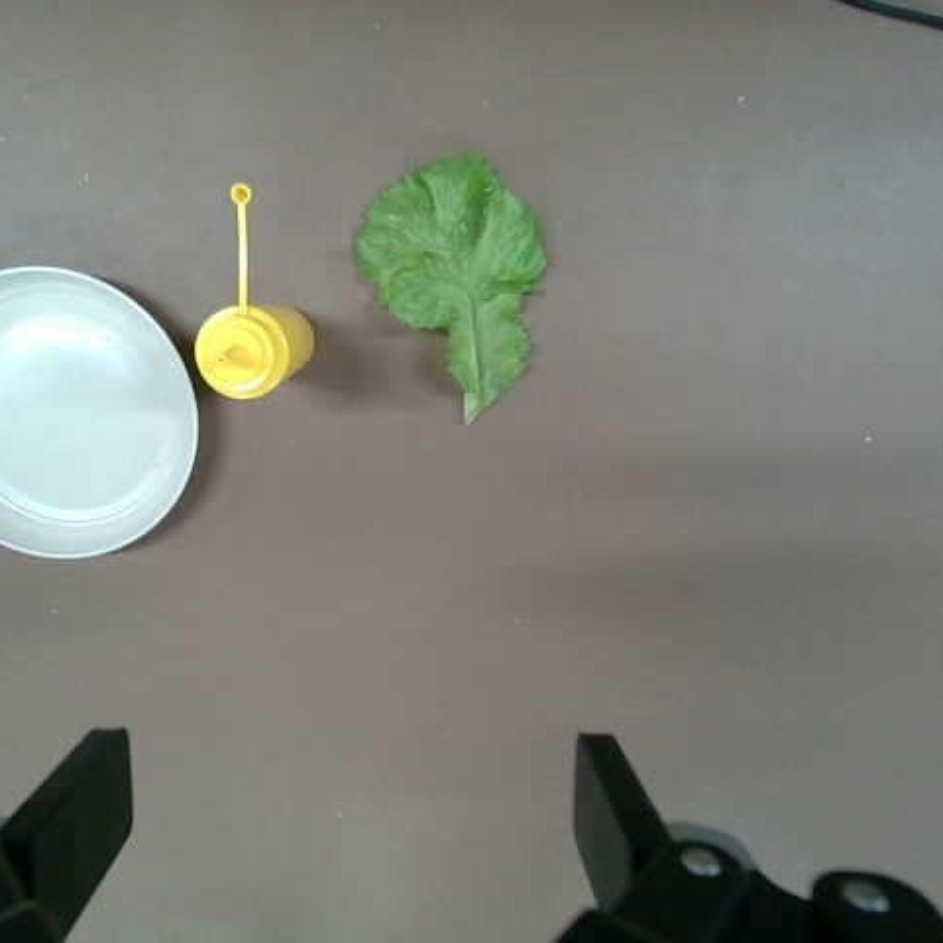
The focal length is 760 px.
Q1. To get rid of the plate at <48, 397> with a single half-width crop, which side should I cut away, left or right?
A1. left

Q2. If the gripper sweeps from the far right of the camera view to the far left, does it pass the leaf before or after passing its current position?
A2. before

